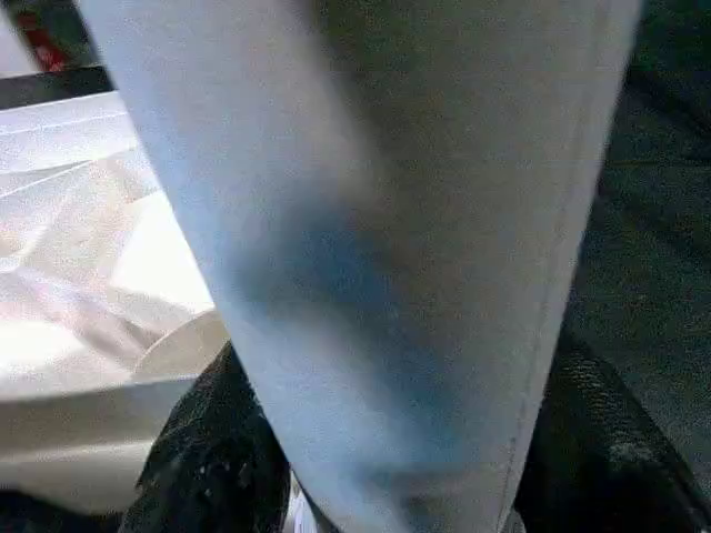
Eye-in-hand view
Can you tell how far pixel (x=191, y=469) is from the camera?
62 mm
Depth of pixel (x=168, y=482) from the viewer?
60 mm
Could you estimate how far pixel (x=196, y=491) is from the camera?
61 mm
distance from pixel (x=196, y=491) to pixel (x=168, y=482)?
4 mm
